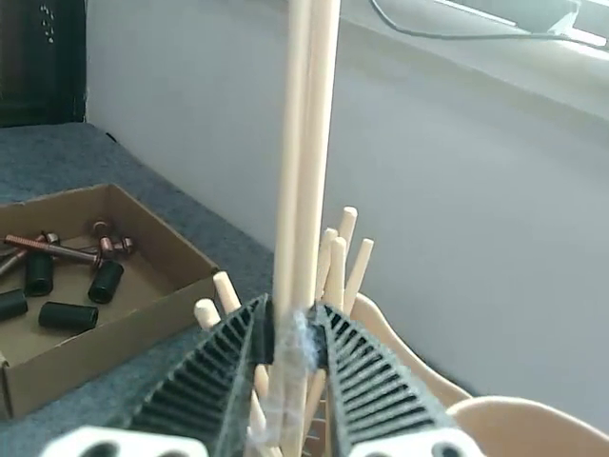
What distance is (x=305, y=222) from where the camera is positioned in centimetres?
11.3

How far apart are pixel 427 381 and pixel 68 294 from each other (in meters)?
0.294

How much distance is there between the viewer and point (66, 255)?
35.1 centimetres

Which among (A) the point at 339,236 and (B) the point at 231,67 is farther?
(B) the point at 231,67

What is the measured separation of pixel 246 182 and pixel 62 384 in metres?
0.258

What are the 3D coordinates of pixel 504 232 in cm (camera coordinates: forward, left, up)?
(32.6, -14.3, -0.3)

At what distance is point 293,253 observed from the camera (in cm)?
11.5

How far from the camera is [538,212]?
1.013 feet

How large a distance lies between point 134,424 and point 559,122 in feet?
0.993

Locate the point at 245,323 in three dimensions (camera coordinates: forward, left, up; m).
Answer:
(0.112, 0.018, -0.025)

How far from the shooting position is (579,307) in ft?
1.017

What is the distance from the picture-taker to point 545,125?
11.40 inches

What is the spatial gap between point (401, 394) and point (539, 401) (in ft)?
1.057

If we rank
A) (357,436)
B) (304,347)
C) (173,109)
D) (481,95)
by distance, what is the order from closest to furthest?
(357,436), (304,347), (481,95), (173,109)

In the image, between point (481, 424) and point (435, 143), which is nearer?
point (481, 424)

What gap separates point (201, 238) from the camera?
0.450m

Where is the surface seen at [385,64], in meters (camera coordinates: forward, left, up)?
(0.341, -0.056, 0.131)

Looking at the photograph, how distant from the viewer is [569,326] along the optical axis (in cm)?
31.8

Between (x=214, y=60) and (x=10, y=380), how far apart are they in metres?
0.334

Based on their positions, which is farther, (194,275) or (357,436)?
(194,275)

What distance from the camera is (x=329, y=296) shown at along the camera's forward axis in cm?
16.7

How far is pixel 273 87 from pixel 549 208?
25.9 centimetres

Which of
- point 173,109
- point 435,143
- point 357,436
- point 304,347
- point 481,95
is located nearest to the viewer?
point 357,436
